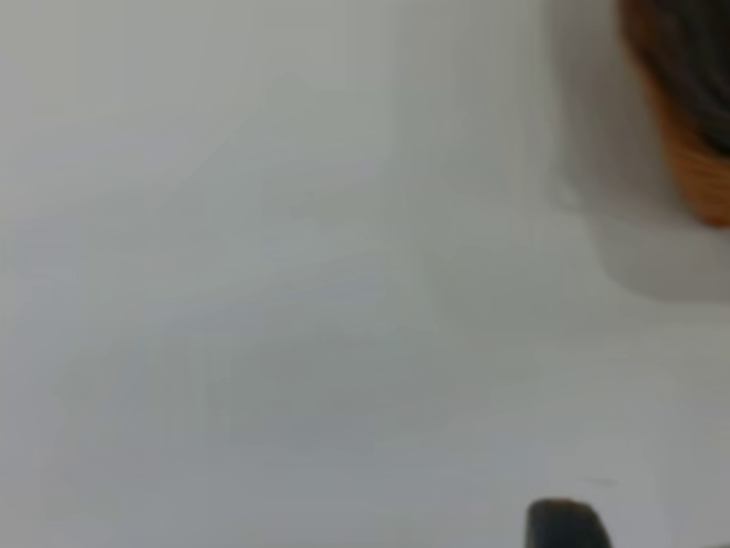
Distance of the spot at 154,246 from the lens? Report lengths in centimetres. That's 52.7 cm.
Distance of the spot at 426,468 from the lens? Report lengths in centimetres. That's 47.2 cm.
Distance of the spot at 231,452 from the lens? Report lengths in centimetres. That's 47.9 cm.
Distance of the spot at 516,452 from the lens? Report lengths in centimetres. That's 47.4 cm.
Distance of the spot at 457,539 from the lens? Report lengths in centimetres. That's 45.8 cm.
Distance of the spot at 246,325 from the lens? Report lengths in centimetres. That's 50.7 cm.
